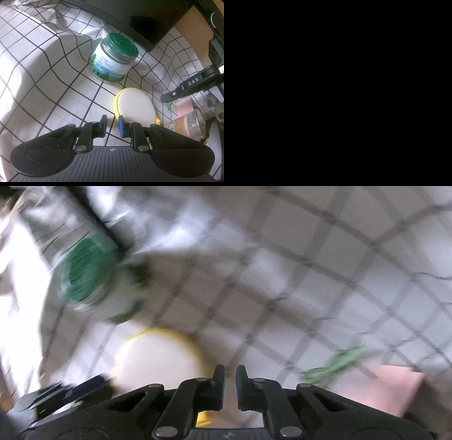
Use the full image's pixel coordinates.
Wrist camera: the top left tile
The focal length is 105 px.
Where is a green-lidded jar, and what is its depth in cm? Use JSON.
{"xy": [113, 58], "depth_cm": 16.4}
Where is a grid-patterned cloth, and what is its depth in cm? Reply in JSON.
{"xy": [42, 84], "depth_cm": 13.1}
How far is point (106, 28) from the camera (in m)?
0.241
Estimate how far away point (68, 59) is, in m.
0.178
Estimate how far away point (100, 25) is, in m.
0.242
